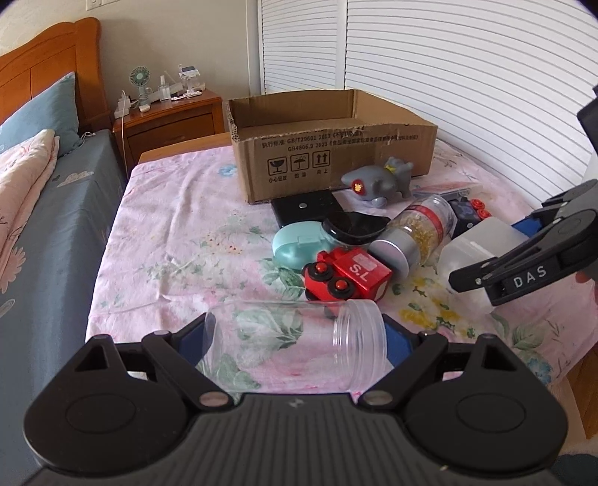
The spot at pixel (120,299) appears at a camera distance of 0.21 metres.
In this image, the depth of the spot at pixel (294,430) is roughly 0.05 metres.
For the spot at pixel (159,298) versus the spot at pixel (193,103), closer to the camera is the spot at pixel (159,298).
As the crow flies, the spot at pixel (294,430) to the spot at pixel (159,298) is 0.20 metres.
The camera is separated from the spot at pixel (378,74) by 0.65 metres.
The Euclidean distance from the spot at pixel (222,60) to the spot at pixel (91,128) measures 0.77 metres.
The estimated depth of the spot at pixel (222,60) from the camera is 1.21 metres.
